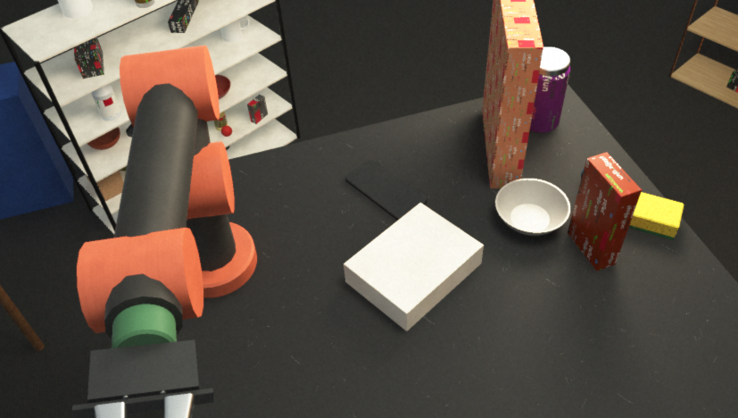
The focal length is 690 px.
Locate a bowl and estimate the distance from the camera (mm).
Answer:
(532,206), 1197 mm

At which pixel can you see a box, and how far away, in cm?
(510,85), 106.6 cm

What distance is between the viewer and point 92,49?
1.977 meters

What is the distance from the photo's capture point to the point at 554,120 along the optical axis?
1.306 m

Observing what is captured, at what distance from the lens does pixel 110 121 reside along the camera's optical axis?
210.4 cm

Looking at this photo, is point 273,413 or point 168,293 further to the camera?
point 273,413

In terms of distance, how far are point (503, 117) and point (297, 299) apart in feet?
1.442

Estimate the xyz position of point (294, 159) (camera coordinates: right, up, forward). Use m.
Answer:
(-0.142, 0.094, 1.308)

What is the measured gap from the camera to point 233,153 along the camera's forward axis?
104.39 inches

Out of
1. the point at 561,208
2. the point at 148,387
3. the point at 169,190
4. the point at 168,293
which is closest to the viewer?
the point at 148,387

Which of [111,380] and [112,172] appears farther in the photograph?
[112,172]

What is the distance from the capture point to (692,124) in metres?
2.659

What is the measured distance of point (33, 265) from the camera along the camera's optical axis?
7.628 feet

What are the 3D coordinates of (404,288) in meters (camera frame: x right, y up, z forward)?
(0.054, -0.120, 1.037)

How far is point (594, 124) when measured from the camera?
4.392 feet

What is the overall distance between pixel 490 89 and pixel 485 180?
163mm

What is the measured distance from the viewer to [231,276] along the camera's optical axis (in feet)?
3.554

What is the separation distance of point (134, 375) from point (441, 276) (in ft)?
1.673

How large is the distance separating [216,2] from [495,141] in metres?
1.426
